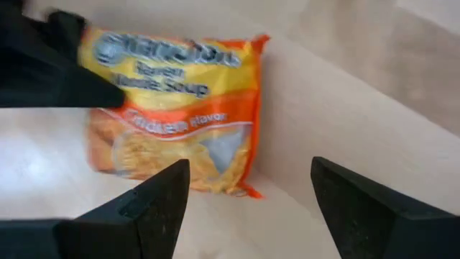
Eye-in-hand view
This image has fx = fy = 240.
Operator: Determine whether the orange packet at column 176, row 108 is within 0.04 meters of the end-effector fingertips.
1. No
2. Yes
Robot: 1
